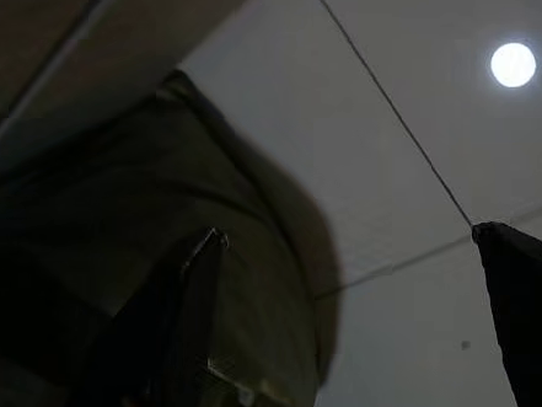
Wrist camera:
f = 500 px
Depth reading at the point at (502, 162) (centimetres)? 56.2 centimeters.
The point at (360, 280) is how far from the camera (centimetres)? 68.0 centimeters.
Depth reading at the point at (224, 129) (centimetres)? 63.7 centimeters.
The point at (357, 4) closer than 100 centimeters to the lens? Yes.
